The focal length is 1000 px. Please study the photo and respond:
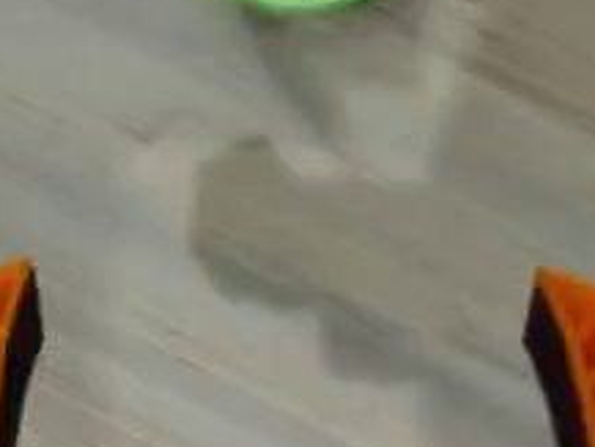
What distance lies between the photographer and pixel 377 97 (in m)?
0.36

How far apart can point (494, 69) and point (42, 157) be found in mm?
168

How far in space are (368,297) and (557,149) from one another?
8.7cm

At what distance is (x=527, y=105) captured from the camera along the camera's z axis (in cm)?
35.6

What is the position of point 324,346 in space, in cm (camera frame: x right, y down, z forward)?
(1.0, 4.8, 38.5)

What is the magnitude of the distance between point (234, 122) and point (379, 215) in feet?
0.21

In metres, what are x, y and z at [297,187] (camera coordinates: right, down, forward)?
(0.000, -0.013, 0.370)

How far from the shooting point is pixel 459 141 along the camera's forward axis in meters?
0.36

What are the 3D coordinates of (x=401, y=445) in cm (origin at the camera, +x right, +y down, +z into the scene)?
(4.1, 8.8, 39.4)

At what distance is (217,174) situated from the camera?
37.1 cm

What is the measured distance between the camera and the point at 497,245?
0.37 metres

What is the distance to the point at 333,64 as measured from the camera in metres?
0.36

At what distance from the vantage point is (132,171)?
0.37m

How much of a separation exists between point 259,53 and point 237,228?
0.07 m

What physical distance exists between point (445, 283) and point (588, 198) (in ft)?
0.20

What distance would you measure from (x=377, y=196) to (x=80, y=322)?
12.6cm

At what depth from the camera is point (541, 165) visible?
0.36 meters

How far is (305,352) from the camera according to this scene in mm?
387
